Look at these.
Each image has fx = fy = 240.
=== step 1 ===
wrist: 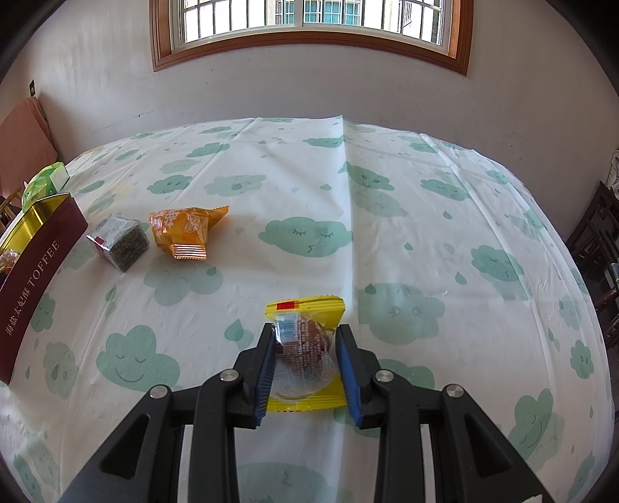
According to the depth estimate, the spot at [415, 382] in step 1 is 0.111 m from the camera.
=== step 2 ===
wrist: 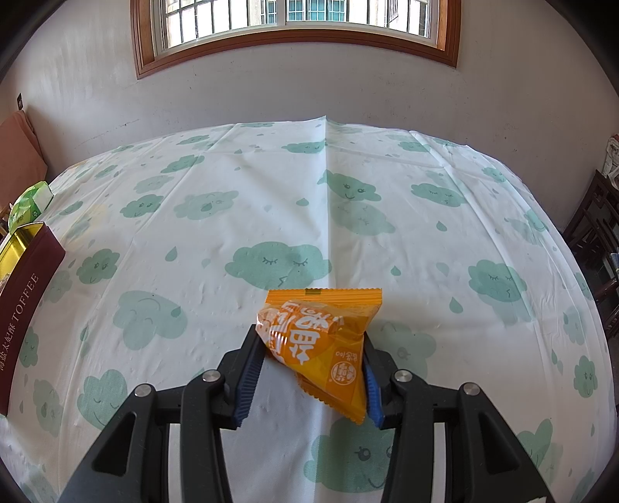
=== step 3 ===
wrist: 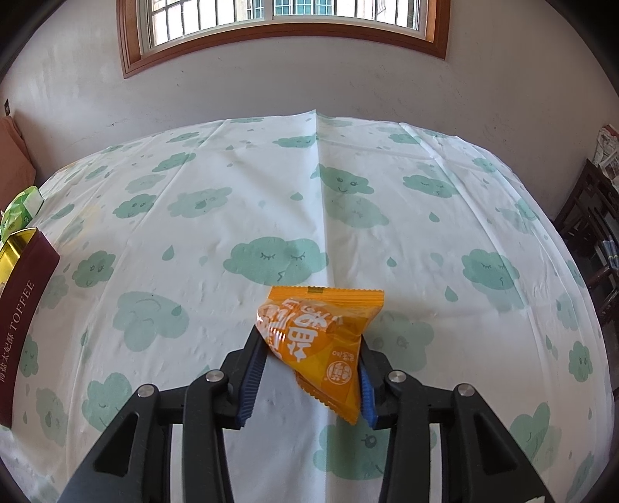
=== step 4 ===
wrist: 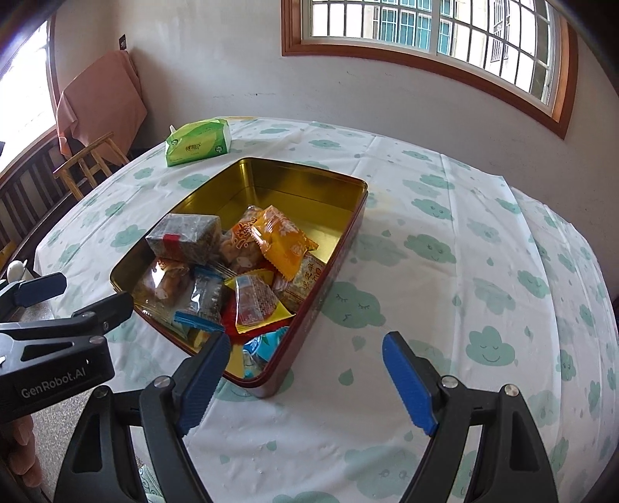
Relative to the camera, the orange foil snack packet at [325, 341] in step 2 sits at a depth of 0.089 m.
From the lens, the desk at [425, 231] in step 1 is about 0.191 m away.
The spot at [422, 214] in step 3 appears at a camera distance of 0.200 m.
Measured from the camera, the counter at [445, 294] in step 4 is 0.213 m away.
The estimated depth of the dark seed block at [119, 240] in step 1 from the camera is 0.143 m.
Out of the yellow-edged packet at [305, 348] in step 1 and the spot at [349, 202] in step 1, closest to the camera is the yellow-edged packet at [305, 348] in step 1.
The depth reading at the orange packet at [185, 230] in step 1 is 0.138 m.
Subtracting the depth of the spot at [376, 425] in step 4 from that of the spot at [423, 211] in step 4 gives 0.161 m.
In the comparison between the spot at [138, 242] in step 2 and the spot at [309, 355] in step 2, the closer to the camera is the spot at [309, 355] in step 2.
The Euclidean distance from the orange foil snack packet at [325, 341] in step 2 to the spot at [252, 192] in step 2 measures 0.180 m.
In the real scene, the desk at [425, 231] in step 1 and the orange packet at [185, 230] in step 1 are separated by 0.192 m, point to point.
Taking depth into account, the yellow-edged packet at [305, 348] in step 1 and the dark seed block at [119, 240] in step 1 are 0.161 m apart.
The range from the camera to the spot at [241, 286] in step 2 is 0.151 m.
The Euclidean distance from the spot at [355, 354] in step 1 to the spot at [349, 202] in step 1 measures 0.146 m.
